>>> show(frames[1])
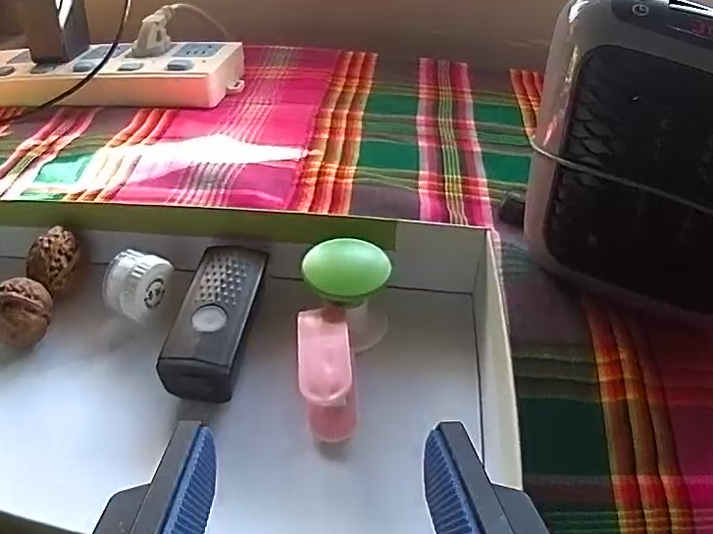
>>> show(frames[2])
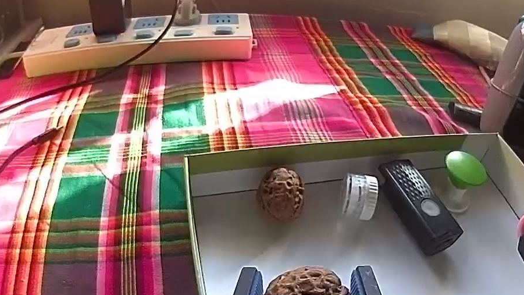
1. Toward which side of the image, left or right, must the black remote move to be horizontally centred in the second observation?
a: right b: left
b
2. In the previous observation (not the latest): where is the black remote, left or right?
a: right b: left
b
